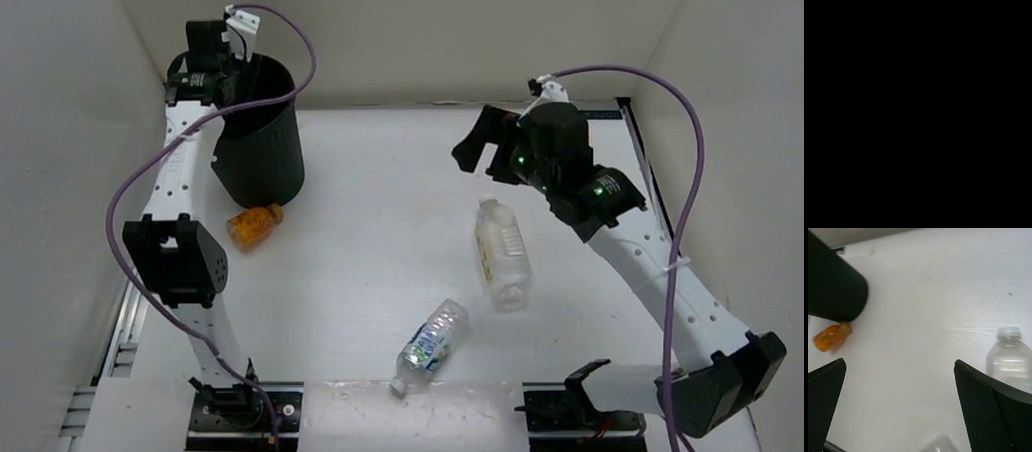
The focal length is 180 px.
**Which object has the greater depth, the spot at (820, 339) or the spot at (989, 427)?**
The spot at (820, 339).

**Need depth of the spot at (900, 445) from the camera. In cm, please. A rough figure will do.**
45 centimeters.

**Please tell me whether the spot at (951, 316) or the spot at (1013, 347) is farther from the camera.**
The spot at (951, 316).

